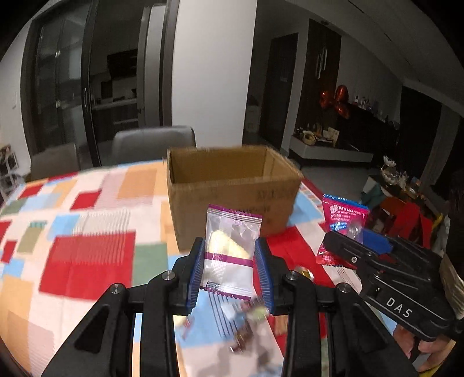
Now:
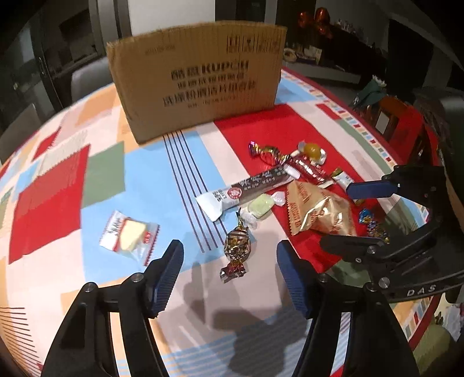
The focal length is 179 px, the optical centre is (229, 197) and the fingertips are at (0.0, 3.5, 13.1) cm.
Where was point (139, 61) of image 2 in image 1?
[192, 203]
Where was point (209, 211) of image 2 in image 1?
[228, 315]
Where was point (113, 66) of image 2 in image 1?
[172, 201]
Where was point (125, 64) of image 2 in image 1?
[181, 203]
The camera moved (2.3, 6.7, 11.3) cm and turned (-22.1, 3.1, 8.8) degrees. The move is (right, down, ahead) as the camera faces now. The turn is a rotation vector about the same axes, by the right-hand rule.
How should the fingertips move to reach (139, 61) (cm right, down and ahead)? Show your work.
Same point in image 1: (192, 203)
Lens distortion: too large to triangulate
Depth by eye: about 13.2 cm
Right of the camera: about -9.8 cm
Down from the camera: about -14.8 cm
From the fingertips = (right, down, depth) - fingertips = (-9.8, -14.8, 13.2) - (0.0, 3.5, 13.1) = (-9.8, -18.3, 0.1) cm
Would closing now pinch that exact spot? no
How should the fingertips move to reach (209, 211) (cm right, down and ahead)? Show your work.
Same point in image 1: (228, 315)
Lens distortion: too large to triangulate
Depth by eye: about 17.0 cm
Right of the camera = (x - centre x) * depth / focal length = (209 - 229) * 17.0 / 179 = -1.9 cm
Down from the camera = (y - centre y) * depth / focal length = (211 - 197) * 17.0 / 179 = 1.3 cm
From the fingertips = (right, down, depth) - fingertips = (-1.9, 1.3, 17.0) - (0.0, 3.5, 13.1) = (-1.9, -2.2, 3.9) cm
Would closing now pinch that exact spot? no
